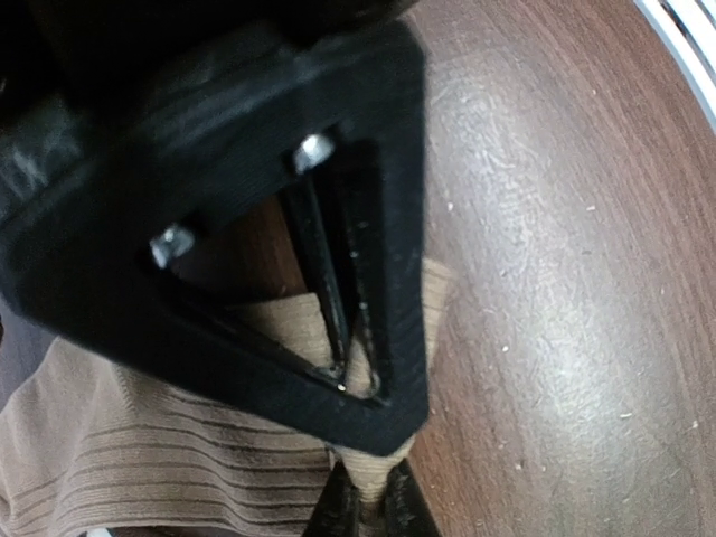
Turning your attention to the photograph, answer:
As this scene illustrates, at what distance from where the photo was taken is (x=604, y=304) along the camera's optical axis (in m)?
0.096

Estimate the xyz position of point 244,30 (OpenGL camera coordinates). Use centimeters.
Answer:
(-1.5, 3.1, -3.8)

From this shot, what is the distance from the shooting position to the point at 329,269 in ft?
0.271

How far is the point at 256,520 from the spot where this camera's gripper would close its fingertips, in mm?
42

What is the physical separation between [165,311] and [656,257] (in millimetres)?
129

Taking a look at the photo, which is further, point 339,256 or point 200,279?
point 200,279

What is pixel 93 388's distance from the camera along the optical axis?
0.360 ft

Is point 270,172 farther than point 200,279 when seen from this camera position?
No

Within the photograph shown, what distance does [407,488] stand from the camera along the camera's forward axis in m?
0.075

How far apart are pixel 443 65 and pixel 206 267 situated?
0.098 metres

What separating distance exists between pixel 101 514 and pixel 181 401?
0.058 meters

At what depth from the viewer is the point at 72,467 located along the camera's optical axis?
0.322 ft

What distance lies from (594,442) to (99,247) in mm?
127

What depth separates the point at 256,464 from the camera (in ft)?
0.326

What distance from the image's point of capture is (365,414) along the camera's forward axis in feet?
0.244

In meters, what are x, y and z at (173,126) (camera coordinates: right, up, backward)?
(-0.022, 0.017, -0.037)

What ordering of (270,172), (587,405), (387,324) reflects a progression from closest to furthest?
(270,172)
(387,324)
(587,405)

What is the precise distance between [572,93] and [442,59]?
45 mm

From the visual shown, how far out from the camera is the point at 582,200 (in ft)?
0.325

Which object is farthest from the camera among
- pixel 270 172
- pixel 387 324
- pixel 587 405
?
pixel 587 405

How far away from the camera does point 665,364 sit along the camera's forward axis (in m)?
0.092

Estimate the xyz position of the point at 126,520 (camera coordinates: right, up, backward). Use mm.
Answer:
(-83, -83, -93)

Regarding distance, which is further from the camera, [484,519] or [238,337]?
[484,519]

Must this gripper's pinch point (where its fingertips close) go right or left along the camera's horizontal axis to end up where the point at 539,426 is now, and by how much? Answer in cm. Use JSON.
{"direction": "right", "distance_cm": 4.9}

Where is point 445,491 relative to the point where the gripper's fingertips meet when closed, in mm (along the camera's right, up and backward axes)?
(22, -9, -4)

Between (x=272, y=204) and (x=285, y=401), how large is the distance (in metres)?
0.064

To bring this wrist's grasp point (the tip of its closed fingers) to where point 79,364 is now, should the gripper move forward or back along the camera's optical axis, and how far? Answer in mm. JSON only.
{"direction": "forward", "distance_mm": 18}
